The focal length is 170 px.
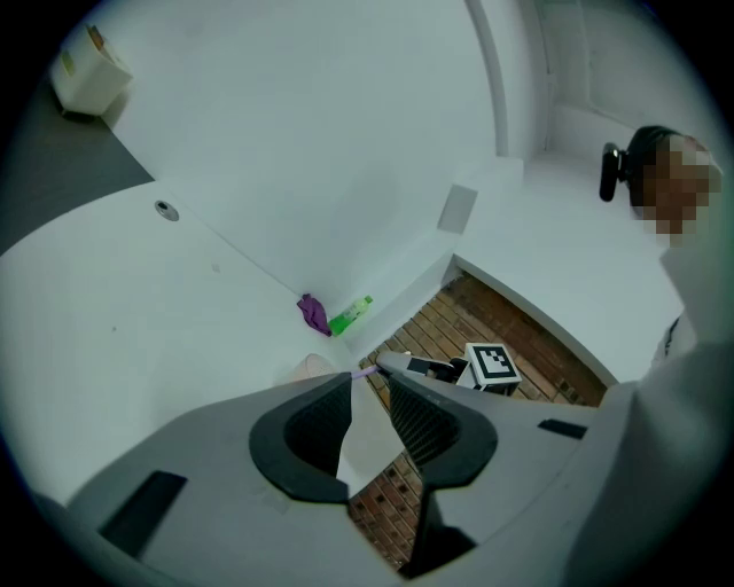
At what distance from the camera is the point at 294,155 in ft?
1.176

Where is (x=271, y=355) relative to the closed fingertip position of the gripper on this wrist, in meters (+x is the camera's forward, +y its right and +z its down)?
(0.167, -0.179, 0.062)

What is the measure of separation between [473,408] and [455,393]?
1.5 cm

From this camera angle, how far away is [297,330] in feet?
1.416

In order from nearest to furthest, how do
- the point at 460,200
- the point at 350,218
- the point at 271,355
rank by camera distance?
1. the point at 271,355
2. the point at 350,218
3. the point at 460,200

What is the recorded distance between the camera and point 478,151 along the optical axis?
2.136 feet

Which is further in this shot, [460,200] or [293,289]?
[460,200]

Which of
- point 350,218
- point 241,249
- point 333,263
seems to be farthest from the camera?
point 333,263

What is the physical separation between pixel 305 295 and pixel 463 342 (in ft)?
2.226

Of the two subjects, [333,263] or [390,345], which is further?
[390,345]

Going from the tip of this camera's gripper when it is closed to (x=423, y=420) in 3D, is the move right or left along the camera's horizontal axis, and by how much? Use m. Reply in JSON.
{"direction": "right", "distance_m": 0.021}

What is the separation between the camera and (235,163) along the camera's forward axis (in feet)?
0.963

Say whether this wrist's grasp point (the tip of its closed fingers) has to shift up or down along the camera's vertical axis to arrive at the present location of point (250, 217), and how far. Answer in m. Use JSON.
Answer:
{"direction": "up", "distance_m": 0.252}

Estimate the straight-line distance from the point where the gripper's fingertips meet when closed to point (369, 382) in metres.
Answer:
0.735

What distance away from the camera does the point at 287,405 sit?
0.066m

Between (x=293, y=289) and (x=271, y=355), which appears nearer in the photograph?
(x=271, y=355)

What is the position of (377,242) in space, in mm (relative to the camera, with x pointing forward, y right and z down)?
(675, 43, -196)

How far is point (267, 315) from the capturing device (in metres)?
0.358

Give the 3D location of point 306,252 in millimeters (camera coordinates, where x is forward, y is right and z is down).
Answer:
(545, -198, -128)

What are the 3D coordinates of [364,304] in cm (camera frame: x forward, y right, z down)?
(64.9, -1.1, 4.9)

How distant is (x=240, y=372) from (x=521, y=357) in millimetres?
875

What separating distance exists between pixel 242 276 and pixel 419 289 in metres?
0.670

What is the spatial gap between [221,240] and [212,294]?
0.226m

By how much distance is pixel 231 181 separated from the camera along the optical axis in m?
0.312

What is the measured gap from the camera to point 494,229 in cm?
72.0

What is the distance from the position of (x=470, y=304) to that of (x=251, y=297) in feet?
2.781

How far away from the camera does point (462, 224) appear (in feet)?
2.306
